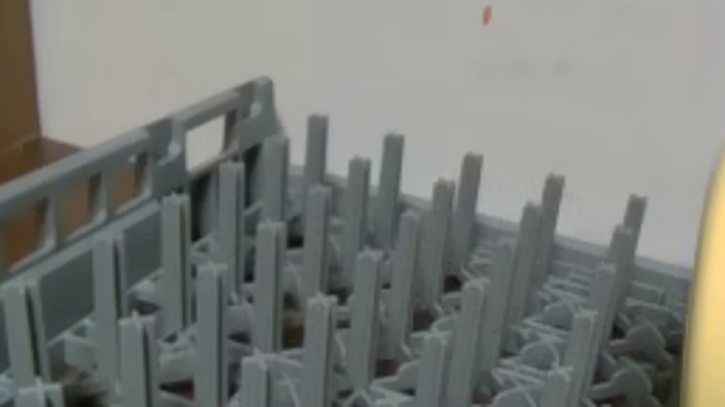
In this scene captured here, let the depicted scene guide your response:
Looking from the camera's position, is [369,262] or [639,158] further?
[639,158]

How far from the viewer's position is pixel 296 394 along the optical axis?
1.458 ft

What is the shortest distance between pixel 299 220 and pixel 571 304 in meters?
0.197

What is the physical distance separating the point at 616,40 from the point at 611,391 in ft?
0.752

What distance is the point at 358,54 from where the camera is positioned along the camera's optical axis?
0.652 metres

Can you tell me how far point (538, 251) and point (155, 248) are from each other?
23.8 cm

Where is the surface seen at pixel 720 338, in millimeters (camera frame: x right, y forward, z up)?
(116, 281, -43)

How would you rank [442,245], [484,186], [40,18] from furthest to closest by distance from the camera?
[40,18]
[484,186]
[442,245]

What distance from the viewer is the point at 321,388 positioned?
40.9 centimetres

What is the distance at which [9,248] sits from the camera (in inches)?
18.44

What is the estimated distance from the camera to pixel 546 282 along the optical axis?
1.953ft

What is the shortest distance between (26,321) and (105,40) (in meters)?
0.385

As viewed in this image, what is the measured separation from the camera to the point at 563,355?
509mm

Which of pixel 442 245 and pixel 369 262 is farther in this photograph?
pixel 442 245

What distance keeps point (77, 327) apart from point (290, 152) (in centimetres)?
23.7

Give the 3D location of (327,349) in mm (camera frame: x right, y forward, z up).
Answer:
(-14, 403, -64)

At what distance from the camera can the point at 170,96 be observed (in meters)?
0.724

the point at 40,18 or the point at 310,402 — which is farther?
the point at 40,18

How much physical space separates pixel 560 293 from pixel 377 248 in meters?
0.126

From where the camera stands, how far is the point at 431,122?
0.645 meters

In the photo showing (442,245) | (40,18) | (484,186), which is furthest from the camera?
(40,18)

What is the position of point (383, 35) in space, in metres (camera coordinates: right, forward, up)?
(0.017, 0.640, 0.112)

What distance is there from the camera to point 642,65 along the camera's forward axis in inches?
22.72
